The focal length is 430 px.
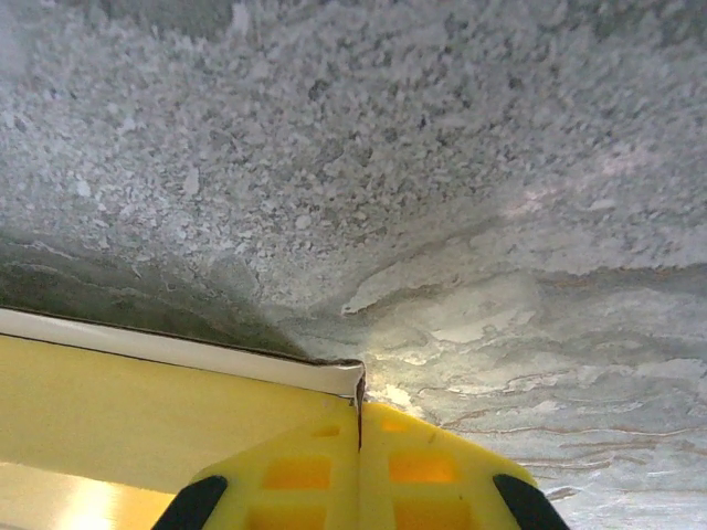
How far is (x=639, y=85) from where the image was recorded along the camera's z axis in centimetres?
5.4

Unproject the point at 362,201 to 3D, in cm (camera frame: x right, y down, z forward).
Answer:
(0.1, -1.1, 7.3)

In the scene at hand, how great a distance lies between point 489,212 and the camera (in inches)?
2.75

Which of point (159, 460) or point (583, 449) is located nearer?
point (159, 460)

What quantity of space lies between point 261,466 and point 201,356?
4.4cm

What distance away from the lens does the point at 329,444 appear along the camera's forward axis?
7.4 centimetres

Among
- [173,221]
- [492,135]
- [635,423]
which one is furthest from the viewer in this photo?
[635,423]

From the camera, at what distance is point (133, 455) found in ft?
0.308

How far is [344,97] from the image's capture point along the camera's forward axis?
0.200 ft

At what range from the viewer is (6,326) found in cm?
10.8

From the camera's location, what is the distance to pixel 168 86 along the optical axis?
64 millimetres

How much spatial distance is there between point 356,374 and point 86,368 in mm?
66

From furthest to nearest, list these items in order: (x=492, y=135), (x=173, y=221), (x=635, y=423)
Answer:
(x=635, y=423), (x=173, y=221), (x=492, y=135)

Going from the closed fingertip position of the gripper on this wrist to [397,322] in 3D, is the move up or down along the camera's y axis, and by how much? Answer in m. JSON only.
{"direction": "up", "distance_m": 0.023}

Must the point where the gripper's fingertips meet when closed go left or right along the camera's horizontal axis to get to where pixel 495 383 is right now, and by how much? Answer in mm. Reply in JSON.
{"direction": "right", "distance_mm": 32}

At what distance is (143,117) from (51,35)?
0.015 meters

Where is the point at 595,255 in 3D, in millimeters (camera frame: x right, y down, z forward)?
(41, -2, 72)

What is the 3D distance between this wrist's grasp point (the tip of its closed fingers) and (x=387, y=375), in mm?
17

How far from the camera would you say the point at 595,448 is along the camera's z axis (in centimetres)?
11.4

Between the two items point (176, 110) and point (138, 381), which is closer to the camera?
point (176, 110)

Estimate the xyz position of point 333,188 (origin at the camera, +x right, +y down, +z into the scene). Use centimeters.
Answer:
(-0.4, -1.3, 7.2)

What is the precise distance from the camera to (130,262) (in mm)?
93

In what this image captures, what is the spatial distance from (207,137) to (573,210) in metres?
0.059

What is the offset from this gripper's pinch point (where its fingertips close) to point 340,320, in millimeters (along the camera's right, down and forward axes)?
(-4, -23, 1)

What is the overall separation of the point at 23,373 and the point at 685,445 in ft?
0.534

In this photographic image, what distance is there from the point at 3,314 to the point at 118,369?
0.032 metres

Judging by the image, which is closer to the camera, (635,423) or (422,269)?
(422,269)
